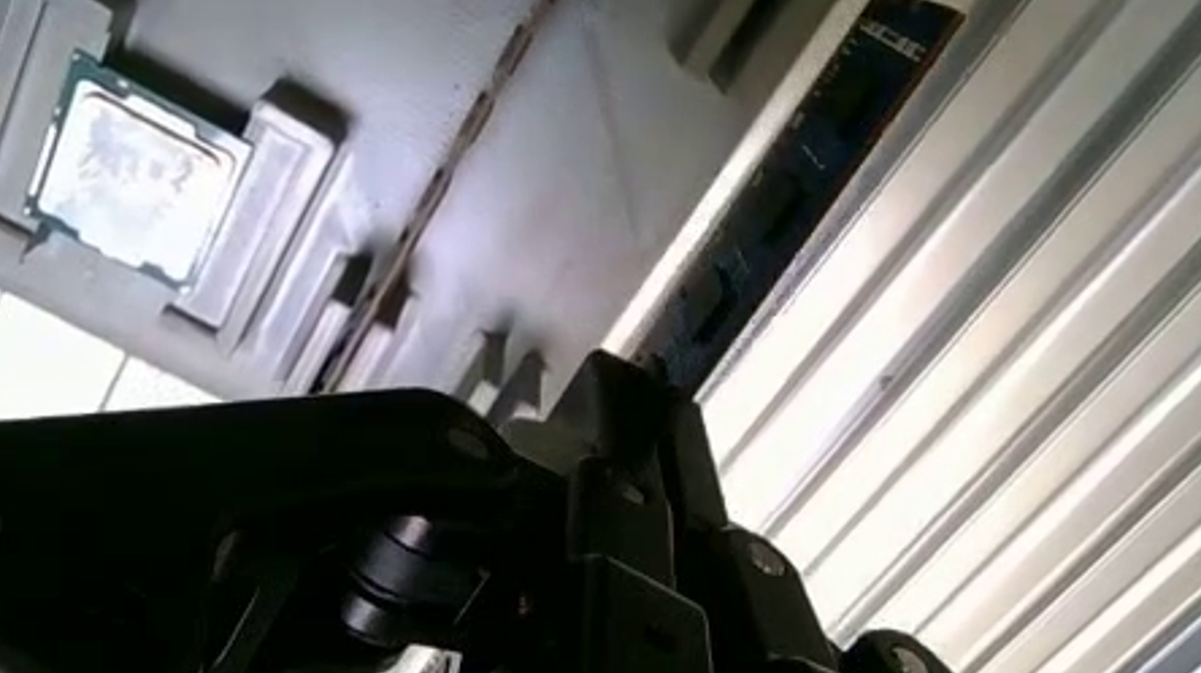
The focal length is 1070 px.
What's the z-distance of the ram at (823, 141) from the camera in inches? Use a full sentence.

Looking through the camera, the ram at (823, 141) is about 5.5 inches away.

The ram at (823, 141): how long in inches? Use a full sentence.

The actual length of the ram at (823, 141) is close to 2.3 inches.

